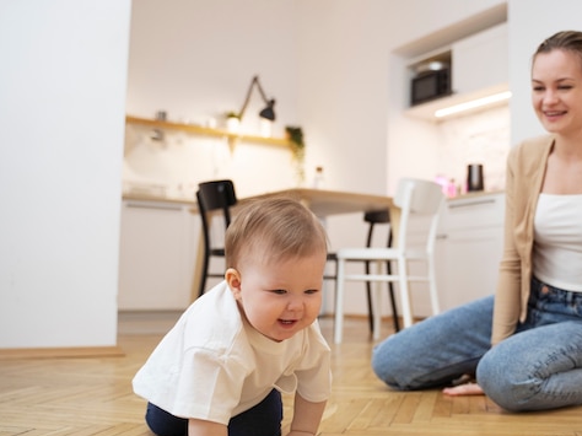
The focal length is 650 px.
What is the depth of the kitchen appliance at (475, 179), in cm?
472.7
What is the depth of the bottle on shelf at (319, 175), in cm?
585.2
